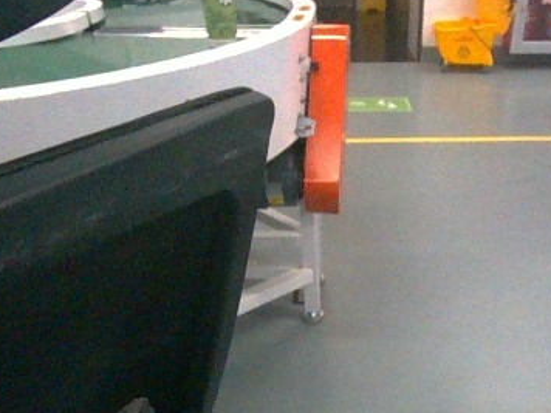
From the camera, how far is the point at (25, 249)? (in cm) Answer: 19.3 centimeters
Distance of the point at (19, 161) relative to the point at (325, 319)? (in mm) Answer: 1666 millimeters
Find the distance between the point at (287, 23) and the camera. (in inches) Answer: 55.3 inches
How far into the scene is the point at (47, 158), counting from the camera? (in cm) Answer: 21.2 centimeters
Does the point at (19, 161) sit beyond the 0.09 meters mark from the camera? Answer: yep
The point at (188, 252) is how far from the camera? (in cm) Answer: 31.5 centimeters
